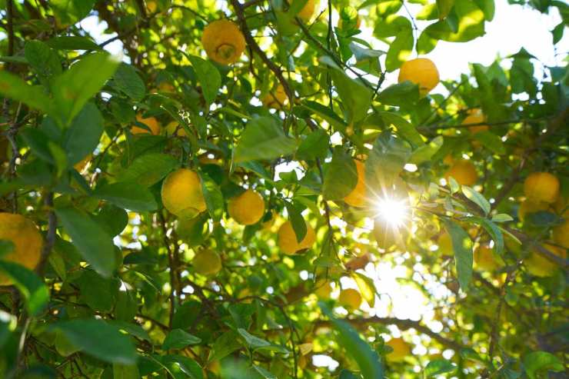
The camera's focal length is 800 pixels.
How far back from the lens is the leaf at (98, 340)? It's about 76.9 cm away.
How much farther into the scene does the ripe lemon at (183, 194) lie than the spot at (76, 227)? by 33.9 cm
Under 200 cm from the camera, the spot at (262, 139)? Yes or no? yes
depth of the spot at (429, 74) Roughly 142.3 cm.
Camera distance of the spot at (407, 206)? It's 119.0 cm away.
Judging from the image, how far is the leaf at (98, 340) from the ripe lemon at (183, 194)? Just about 47.0 cm.
